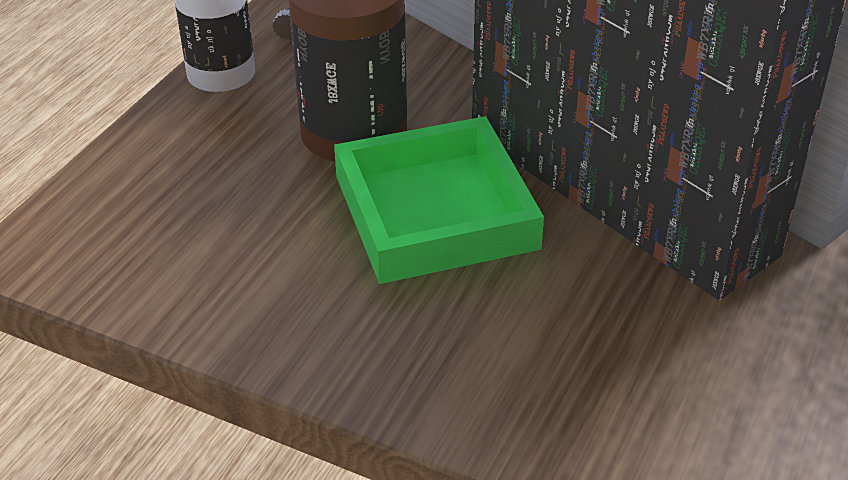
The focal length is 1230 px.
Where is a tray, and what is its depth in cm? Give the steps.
Pixel: (437, 199)
Opposite edges: (352, 215), (521, 179)
Span in pixels = √((521 - 352)² + (215 - 179)²) = 173 px
Real span ≈ 9.2 cm
Depth = focal length · real span / span in pixels = 1230 · 9.2 / 173 = 65.4 cm
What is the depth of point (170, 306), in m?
0.62
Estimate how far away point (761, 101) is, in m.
0.54
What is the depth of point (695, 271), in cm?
62.3
